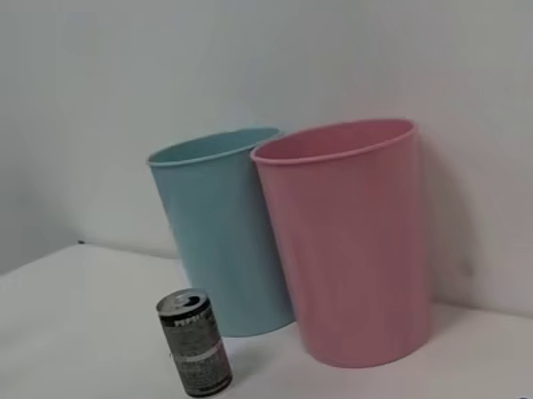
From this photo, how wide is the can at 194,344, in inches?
2.0
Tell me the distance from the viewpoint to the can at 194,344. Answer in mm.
514
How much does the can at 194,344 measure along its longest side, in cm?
11.2
